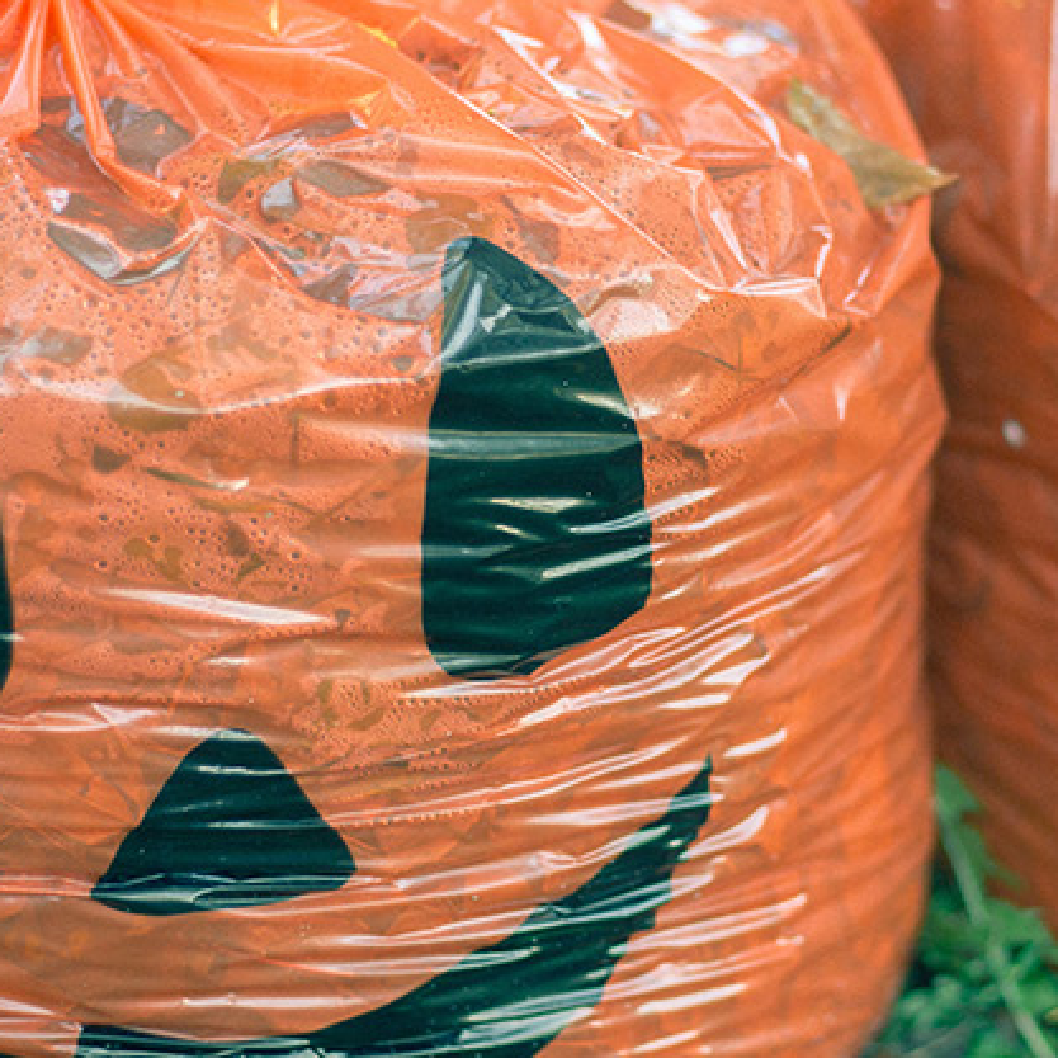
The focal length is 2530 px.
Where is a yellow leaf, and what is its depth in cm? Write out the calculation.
Pixel: (863, 150)
Edge pixels: (785, 92), (924, 196)
Size in the image = √((924 - 785)² + (196 - 92)²) = 174 px
Real size ≈ 7.0 cm
Depth = focal length · real size / size in the image = 2530 · 7.0 / 174 = 101.8 cm
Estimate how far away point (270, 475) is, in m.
0.86
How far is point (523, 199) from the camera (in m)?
0.90
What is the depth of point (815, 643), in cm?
100.2
